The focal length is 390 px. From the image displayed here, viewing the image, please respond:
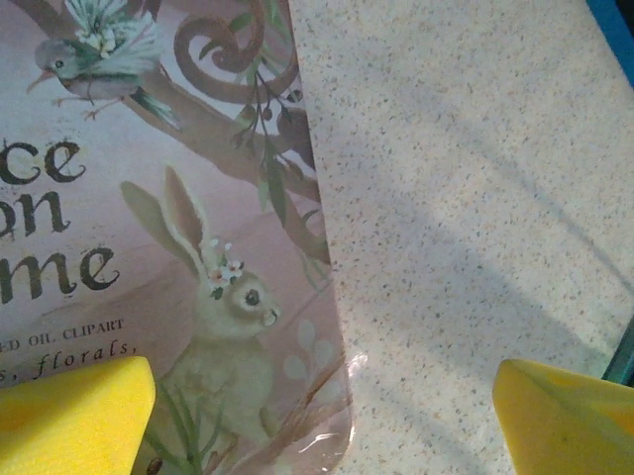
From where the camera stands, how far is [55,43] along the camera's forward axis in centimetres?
9.9

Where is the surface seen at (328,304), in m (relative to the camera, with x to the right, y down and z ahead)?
(0.004, 0.021, 0.123)

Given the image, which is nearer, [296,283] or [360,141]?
[296,283]

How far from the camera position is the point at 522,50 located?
12.56 inches

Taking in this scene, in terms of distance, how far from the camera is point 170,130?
0.357ft

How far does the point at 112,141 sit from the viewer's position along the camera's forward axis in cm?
10.2

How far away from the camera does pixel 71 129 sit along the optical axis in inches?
3.88

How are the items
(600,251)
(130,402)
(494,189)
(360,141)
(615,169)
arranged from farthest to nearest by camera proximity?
(615,169) > (600,251) > (494,189) > (360,141) > (130,402)

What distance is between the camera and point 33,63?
3.80 inches

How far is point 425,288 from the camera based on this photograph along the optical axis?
246 millimetres

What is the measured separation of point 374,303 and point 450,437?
0.10 meters

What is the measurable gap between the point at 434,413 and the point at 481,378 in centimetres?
4.5

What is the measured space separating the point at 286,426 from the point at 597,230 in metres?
0.34

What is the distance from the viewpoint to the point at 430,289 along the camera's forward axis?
24.8 cm

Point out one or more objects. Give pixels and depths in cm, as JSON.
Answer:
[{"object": "lid", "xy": [150, 248], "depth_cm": 10.3}]

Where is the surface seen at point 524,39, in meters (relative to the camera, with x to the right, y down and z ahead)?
(0.175, -0.167, 0.322)

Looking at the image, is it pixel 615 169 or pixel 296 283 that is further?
pixel 615 169

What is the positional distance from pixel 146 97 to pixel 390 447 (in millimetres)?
218
